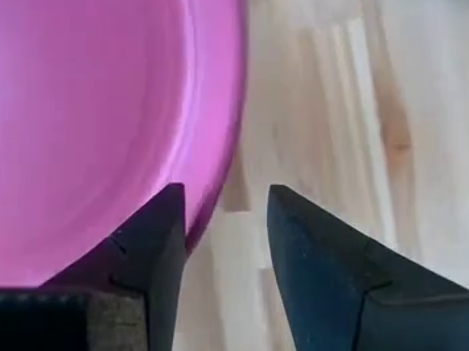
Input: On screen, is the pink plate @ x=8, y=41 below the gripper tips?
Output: no
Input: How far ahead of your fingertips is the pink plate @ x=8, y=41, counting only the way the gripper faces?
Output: 4.9 cm
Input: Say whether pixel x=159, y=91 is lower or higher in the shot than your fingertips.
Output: higher
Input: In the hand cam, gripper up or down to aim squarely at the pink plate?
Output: up
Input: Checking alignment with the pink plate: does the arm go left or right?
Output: left
